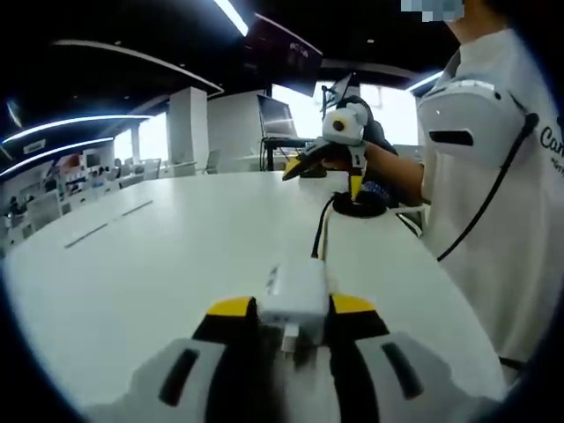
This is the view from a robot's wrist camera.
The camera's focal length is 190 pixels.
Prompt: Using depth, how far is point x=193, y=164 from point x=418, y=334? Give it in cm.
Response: 411.9 centimetres.

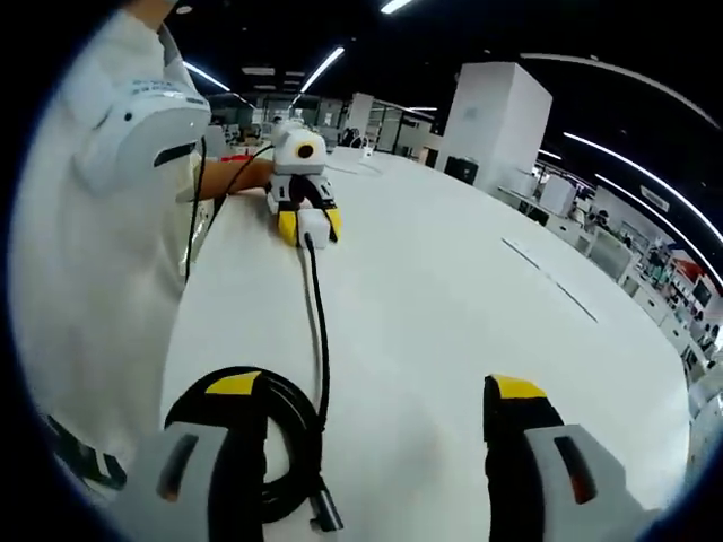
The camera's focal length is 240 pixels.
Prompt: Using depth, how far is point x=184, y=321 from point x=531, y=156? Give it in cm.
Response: 391.2 centimetres.

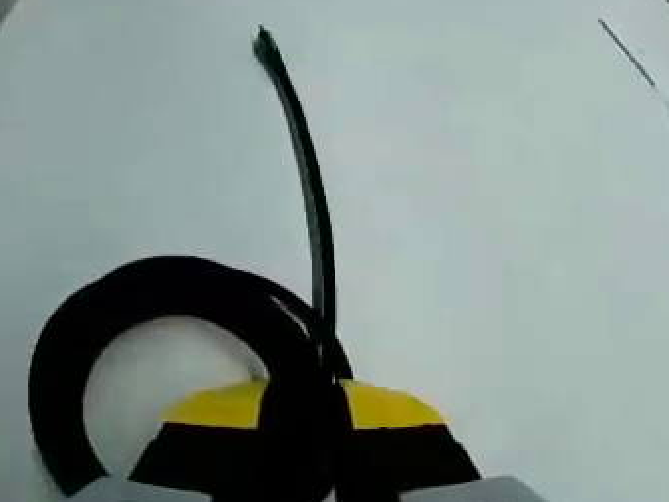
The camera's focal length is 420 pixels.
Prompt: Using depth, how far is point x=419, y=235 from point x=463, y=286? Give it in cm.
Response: 2.7 centimetres.

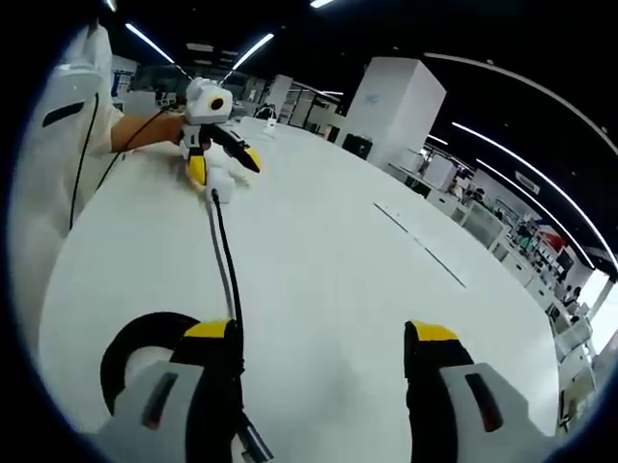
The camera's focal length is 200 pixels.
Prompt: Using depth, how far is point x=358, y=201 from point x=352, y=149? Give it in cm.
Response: 268.3 centimetres.

